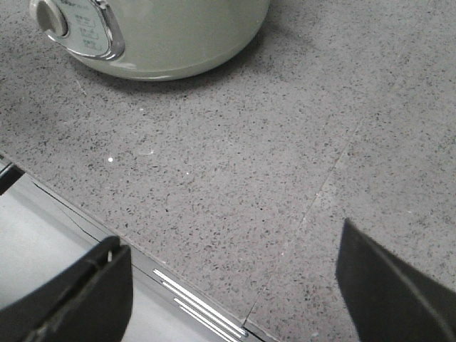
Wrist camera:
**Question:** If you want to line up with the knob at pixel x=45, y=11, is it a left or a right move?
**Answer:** left

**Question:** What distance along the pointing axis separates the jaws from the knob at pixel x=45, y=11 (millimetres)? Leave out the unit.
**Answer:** 222

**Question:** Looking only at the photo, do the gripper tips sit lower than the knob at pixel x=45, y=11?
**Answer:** yes

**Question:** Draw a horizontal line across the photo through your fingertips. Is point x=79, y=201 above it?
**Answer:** yes

